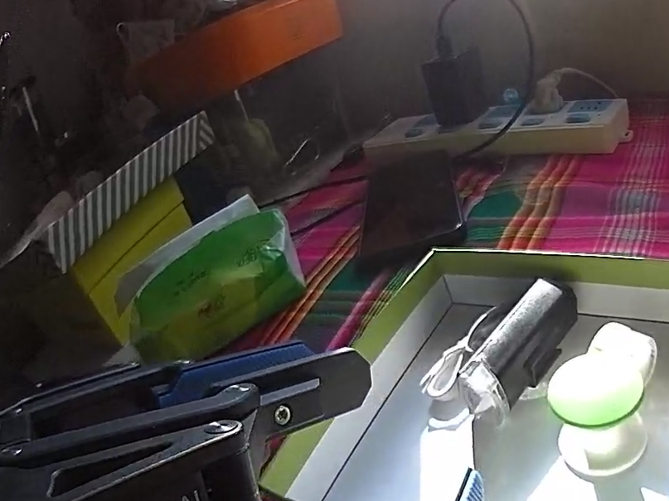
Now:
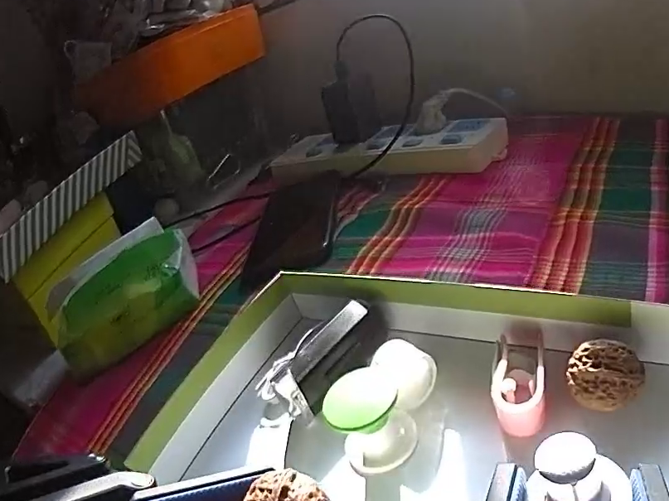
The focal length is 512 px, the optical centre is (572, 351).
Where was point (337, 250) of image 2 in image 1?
[474, 231]
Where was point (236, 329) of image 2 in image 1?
[389, 315]
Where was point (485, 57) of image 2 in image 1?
[590, 39]
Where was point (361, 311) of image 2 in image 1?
[555, 292]
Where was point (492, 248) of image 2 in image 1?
[659, 228]
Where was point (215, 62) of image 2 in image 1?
[293, 40]
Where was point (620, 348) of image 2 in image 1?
out of view
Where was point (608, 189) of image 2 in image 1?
out of view
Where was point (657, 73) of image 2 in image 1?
out of view
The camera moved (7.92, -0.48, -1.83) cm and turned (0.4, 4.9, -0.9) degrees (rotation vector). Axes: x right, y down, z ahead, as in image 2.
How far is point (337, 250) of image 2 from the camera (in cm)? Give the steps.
Match in image 1: (474, 231)
Lens distortion: too large to triangulate
Depth ≈ 33.9 cm
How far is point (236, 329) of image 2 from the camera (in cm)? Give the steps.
Match in image 1: (389, 315)
Lens distortion: too large to triangulate
Depth ≈ 23.3 cm
